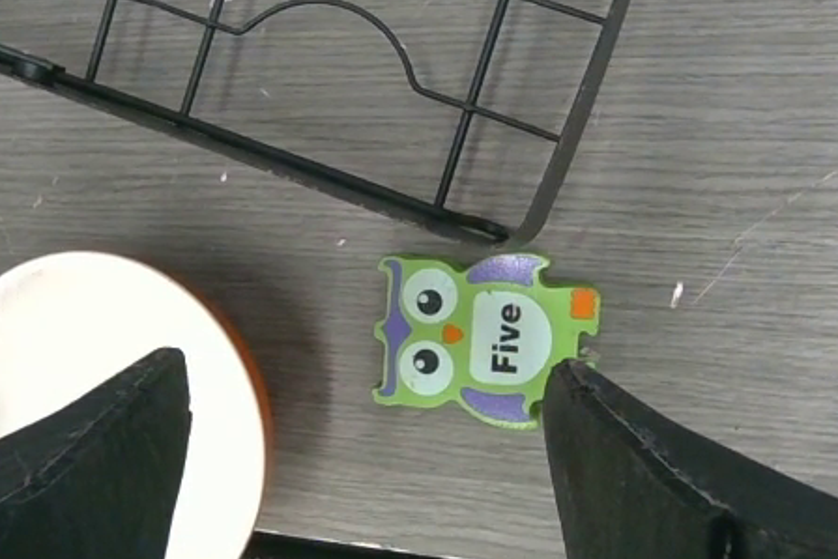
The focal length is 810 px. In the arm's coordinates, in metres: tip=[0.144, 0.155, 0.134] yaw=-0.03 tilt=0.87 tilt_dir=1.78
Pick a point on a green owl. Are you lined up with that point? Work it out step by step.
Green owl: pixel (476, 333)
Where the gripper would land, going straight down: (464, 326)
Error right in the image ≈ 0.004 m
Error up in the image ≈ -0.002 m
Image right, in the arm's axes = (cos(yaw), sin(yaw)) = (cos(-0.03), sin(-0.03)) = (1.000, -0.030)
Image up, in the arm's axes = (-sin(yaw), cos(yaw)) = (0.030, 1.000)
Move = error right × image right + error up × image up = 0.004 × (1.000, -0.030) + (-0.002) × (0.030, 1.000) = (0.004, -0.002) m
Target = tip + move = (0.144, 0.155) + (0.004, -0.002) = (0.148, 0.153) m
Distance to move = √(0.004² + (-0.002)²) = 0.004 m
Lined up (within 0.02 m)? 0.004 < 0.02, so yes
